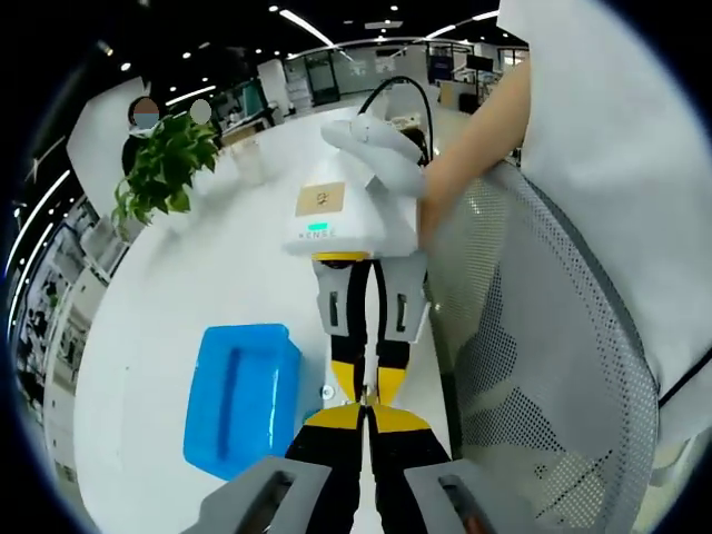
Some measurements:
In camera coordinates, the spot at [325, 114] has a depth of 45.4 in.
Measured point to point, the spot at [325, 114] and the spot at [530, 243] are 59.3 in apart.
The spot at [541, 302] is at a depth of 6.3 in.
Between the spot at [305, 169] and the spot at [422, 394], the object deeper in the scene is the spot at [305, 169].
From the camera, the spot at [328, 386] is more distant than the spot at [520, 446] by 3.8 in.
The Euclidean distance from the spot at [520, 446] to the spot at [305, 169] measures 27.9 in.
